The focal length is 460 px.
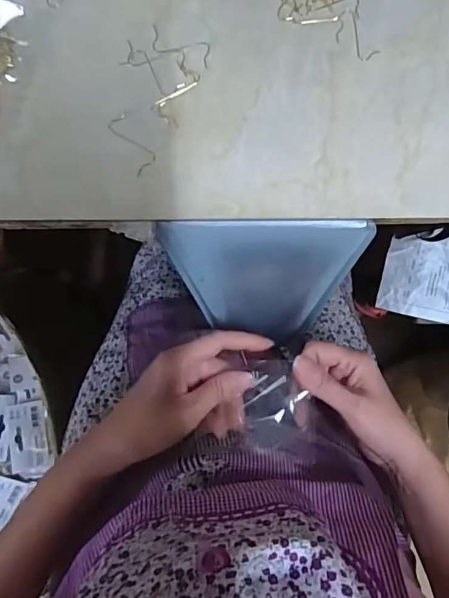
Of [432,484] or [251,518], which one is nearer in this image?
[251,518]

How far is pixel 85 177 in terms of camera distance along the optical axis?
29.9cm

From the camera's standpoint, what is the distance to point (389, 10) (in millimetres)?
296

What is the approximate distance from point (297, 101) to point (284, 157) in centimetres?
3.8

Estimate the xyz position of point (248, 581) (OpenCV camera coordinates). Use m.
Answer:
(0.014, 0.140, 0.231)

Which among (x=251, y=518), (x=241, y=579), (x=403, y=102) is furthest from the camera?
(x=403, y=102)

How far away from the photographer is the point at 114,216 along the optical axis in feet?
0.99

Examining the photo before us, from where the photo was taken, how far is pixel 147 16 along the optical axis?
0.977ft

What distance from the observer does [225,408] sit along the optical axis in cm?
36.6

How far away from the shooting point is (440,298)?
561 millimetres

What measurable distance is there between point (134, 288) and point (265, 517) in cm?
35.2

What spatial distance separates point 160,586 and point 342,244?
0.23 meters

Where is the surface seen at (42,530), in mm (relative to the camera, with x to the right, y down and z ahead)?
(-120, 155, 327)

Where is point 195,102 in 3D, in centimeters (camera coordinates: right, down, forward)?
(-1.7, -12.7, 29.6)

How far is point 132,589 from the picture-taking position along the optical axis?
212mm

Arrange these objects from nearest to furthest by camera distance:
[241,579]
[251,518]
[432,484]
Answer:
[241,579]
[251,518]
[432,484]

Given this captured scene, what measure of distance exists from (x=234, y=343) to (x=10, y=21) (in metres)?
0.26

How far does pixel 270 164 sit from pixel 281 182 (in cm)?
1.4

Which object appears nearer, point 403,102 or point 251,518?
point 251,518

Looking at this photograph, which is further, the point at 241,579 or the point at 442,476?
the point at 442,476

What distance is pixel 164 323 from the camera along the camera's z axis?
0.50 m

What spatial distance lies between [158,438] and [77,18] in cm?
27.9

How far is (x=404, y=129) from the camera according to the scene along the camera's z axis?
294mm
